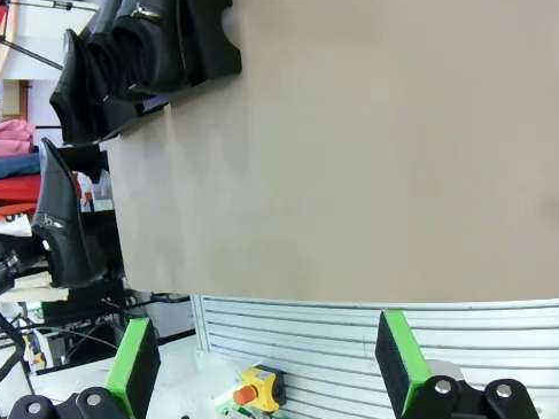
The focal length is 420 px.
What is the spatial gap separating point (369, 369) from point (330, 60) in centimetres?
50.7

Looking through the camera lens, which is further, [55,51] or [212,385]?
[55,51]

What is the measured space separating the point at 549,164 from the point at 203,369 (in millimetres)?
910

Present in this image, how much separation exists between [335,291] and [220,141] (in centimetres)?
31.1

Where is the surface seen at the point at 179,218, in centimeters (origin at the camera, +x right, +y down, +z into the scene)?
(-19.3, 1.8, 79.3)

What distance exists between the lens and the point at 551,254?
1.147 ft

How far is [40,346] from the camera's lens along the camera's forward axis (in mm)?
2611

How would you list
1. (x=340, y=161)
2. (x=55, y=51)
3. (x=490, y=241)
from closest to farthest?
(x=490, y=241), (x=340, y=161), (x=55, y=51)

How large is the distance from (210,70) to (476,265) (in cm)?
44.7

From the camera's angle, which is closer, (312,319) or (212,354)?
(312,319)

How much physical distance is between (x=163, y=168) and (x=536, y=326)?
718 mm

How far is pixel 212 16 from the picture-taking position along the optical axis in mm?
594

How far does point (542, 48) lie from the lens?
33.0 cm

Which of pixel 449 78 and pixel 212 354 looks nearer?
pixel 449 78

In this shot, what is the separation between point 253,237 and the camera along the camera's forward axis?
0.65 metres

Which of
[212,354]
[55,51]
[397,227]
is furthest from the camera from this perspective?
[55,51]

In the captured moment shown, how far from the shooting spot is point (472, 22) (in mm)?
376

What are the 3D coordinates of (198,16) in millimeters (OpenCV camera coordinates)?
(-120, -289, 573)

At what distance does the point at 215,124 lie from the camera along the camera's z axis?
688 mm

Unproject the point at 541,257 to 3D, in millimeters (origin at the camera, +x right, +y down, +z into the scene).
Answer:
(260, 48, 357)

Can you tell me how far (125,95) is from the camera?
0.62 m

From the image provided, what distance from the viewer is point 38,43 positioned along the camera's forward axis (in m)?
2.61

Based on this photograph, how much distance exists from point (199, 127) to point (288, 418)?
0.64m
